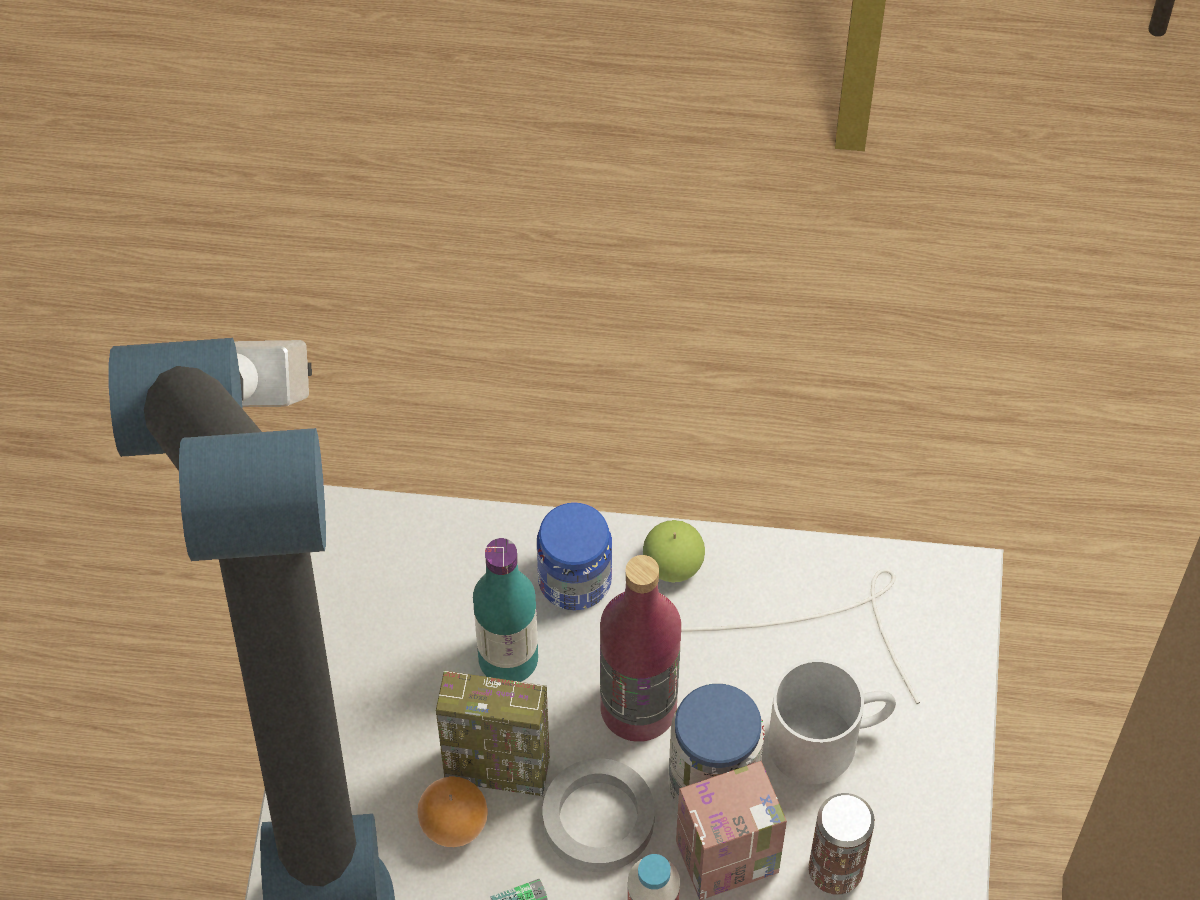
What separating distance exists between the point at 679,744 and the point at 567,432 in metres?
1.41

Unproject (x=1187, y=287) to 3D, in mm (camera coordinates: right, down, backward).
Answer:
(856, -237, -4110)

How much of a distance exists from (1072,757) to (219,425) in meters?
1.85

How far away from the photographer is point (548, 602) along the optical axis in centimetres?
284.6

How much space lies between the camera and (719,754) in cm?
260.9

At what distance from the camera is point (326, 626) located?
283.3cm

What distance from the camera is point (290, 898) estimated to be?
8.368 ft

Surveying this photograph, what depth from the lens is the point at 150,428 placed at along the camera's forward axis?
2.35 metres

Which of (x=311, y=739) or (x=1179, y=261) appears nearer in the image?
(x=311, y=739)

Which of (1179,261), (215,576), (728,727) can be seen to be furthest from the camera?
(1179,261)

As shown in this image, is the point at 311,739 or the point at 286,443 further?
the point at 311,739

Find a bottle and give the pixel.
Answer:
[639,656]

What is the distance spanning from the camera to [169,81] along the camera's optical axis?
168.96 inches

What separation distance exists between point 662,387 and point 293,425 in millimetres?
528

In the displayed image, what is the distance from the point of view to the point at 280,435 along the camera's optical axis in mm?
2141

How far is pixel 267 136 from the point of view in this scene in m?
4.24

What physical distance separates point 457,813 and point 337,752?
10.96 inches

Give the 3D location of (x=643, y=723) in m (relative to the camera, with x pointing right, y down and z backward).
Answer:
(0.042, 0.265, -2.733)
